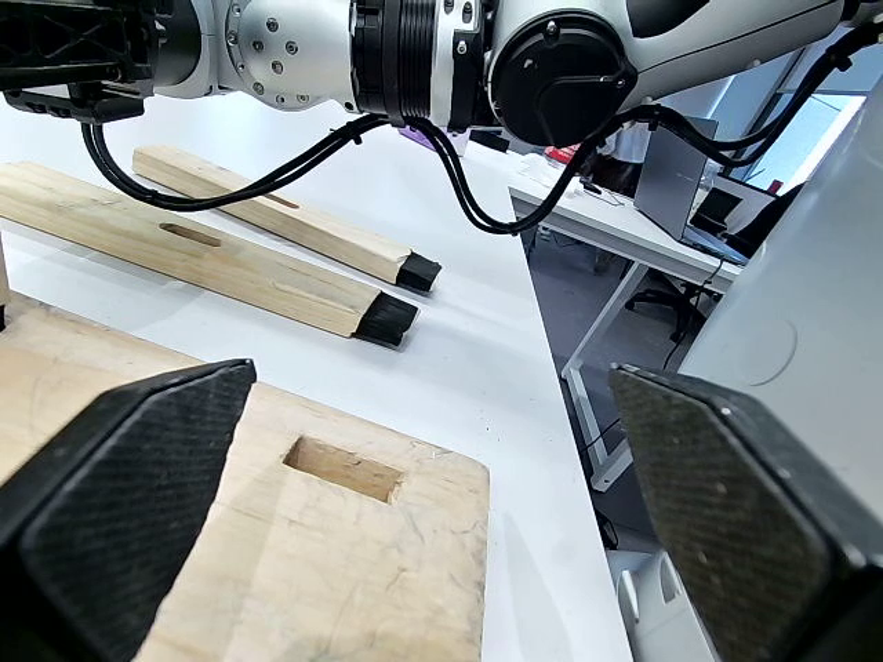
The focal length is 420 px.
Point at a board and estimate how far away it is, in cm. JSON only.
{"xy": [42, 199], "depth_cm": 23.0}
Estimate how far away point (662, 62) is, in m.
0.206
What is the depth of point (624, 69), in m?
0.204
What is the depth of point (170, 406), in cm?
7.1
